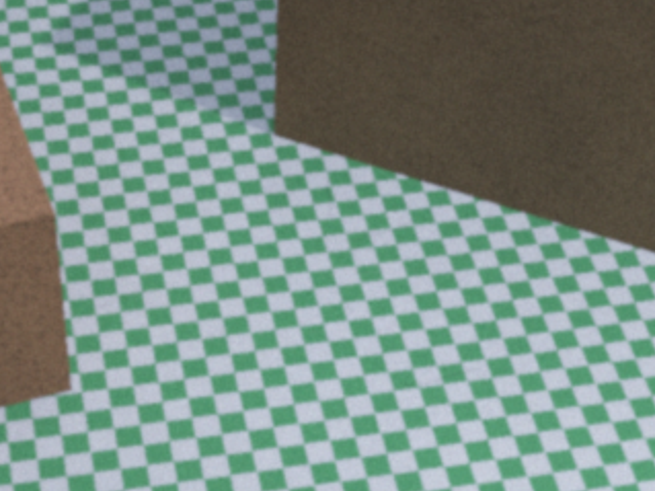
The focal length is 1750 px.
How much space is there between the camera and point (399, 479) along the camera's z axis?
54.2 centimetres

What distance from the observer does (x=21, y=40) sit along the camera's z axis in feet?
2.261

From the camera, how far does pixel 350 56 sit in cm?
61.5

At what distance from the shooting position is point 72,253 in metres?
0.606

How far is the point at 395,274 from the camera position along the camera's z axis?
0.605m
